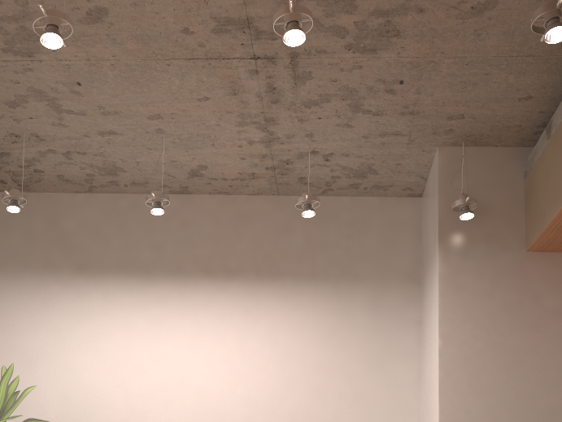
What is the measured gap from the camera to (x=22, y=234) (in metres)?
4.88

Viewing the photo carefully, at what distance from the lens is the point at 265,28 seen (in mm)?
3195

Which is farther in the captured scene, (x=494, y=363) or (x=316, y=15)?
(x=494, y=363)

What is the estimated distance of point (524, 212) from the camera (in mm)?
3937

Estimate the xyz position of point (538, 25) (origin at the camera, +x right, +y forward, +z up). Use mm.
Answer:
(1050, 3113, 744)

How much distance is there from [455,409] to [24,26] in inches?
107

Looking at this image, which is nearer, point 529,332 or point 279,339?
point 529,332

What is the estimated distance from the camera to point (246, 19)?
3145 mm

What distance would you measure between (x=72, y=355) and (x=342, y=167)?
2096 mm

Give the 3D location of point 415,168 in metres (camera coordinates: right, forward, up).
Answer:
(0.80, 4.39, 0.24)

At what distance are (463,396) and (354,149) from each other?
4.94 ft

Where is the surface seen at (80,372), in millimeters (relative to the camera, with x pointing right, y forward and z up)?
(-1290, 4490, -1034)

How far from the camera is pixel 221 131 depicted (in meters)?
4.06

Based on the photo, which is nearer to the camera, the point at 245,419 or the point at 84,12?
the point at 84,12

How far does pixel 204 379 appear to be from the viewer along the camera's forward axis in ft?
14.5

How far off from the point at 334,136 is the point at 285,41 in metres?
1.63

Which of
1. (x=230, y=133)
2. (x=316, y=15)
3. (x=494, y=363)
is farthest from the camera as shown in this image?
(x=230, y=133)

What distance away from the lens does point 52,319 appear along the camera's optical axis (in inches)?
182

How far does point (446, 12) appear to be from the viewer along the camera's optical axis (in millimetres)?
3059

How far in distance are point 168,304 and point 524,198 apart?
7.36ft

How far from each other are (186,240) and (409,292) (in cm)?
149

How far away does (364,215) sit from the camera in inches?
187

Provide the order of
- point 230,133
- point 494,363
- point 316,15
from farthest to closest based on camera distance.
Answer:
point 230,133 > point 494,363 > point 316,15
